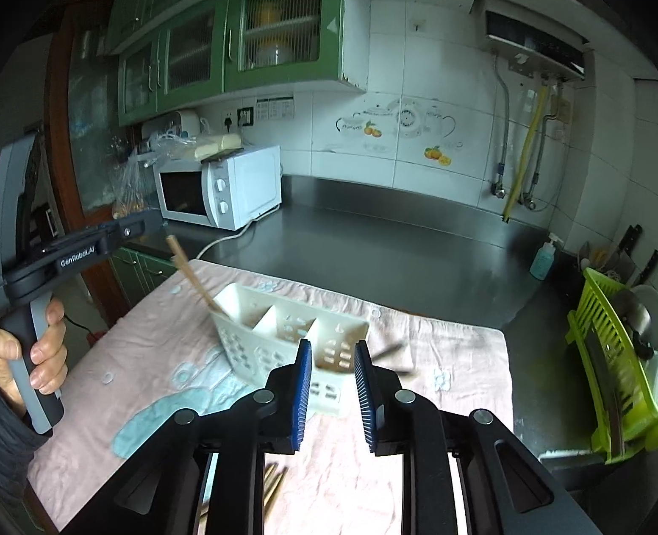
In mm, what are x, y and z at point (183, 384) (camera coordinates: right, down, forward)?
(-237, 186, 345)

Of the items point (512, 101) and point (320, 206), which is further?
point (320, 206)

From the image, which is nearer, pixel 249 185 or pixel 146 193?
pixel 249 185

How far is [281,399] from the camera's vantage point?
7.6 cm

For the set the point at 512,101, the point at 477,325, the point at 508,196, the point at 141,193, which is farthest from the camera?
the point at 141,193

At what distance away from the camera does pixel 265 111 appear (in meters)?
0.927

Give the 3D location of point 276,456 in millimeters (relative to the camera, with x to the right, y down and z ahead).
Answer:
(-69, 242, 268)

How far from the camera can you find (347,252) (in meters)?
0.740

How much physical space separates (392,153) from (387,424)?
3.121ft

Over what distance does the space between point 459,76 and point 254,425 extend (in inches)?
39.89

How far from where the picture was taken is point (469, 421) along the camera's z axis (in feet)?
0.201

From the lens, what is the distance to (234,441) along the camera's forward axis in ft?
0.178

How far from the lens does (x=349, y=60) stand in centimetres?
54.6

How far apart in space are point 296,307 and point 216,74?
2.528 ft

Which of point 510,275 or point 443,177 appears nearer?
point 510,275

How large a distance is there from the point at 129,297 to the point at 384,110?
4.733 ft

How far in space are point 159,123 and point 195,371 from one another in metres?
1.171

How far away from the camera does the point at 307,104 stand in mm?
866

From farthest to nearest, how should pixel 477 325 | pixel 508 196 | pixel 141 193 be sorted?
pixel 141 193 → pixel 508 196 → pixel 477 325

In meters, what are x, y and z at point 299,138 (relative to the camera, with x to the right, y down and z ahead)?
(-0.116, -0.516, 0.952)

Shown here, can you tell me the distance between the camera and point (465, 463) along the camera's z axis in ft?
0.170

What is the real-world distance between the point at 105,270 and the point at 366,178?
1334 millimetres

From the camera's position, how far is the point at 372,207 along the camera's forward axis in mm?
986
